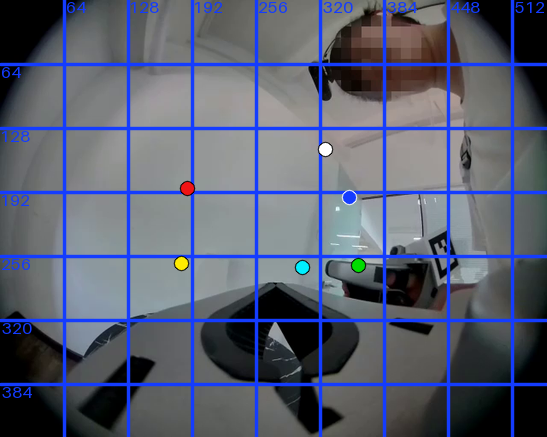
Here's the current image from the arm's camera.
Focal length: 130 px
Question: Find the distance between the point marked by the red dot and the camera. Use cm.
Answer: 58.7cm.

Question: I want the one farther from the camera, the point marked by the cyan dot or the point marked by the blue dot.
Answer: The point marked by the blue dot.

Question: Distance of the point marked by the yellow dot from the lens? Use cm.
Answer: 55.0cm.

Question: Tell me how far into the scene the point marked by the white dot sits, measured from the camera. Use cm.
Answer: 127.1cm.

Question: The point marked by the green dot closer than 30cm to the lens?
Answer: Yep.

